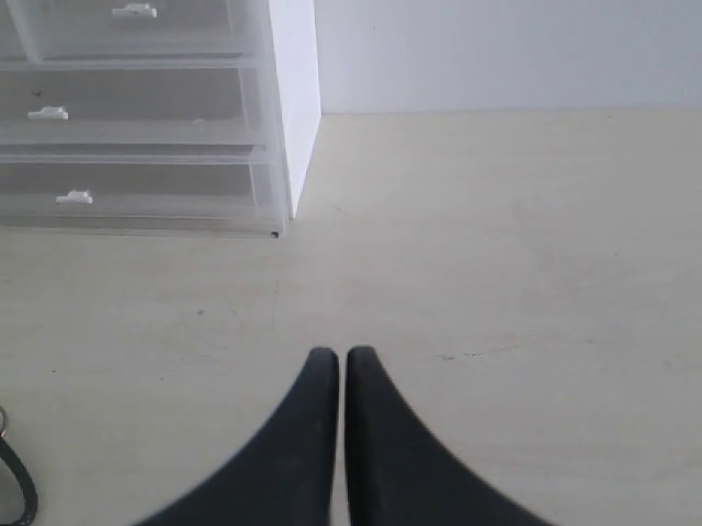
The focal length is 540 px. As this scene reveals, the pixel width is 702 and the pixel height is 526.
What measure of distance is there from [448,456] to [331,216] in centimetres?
40.9

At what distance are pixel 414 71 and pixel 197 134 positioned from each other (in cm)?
30.0

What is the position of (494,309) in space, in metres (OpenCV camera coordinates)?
(0.100, 0.047, 0.374)

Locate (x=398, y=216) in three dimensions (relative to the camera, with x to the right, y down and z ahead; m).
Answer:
(0.044, -0.022, 0.475)

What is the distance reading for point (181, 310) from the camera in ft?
1.280

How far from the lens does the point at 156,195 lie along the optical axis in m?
0.478

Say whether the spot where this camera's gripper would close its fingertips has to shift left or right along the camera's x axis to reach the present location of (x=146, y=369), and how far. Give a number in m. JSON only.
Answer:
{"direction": "left", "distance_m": 0.129}

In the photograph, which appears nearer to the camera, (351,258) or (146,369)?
(146,369)

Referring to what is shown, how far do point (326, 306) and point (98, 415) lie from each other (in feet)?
0.514

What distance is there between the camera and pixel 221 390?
0.330 metres

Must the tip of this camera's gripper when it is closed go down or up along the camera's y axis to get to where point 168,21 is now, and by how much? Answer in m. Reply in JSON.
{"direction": "up", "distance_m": 0.187}

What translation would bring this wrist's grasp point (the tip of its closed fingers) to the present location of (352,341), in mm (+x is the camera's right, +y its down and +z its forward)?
(3, 34, 236)

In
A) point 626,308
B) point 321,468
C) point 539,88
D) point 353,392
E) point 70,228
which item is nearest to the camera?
point 321,468

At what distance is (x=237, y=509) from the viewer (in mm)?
62

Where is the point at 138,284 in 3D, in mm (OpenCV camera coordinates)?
(-161, 33, 417)

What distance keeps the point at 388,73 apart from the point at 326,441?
0.600 meters

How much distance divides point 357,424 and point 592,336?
303 millimetres

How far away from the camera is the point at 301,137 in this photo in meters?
0.511

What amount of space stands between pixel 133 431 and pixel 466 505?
0.293m

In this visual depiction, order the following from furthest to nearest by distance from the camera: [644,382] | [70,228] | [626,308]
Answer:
1. [70,228]
2. [626,308]
3. [644,382]

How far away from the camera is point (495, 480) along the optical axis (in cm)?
27.5

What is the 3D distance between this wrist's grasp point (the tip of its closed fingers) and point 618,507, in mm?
212

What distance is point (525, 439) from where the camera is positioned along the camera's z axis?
0.292 metres

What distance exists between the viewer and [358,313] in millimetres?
377

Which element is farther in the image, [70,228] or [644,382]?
[70,228]

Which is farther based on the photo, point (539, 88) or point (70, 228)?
point (539, 88)

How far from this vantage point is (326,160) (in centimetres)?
57.0
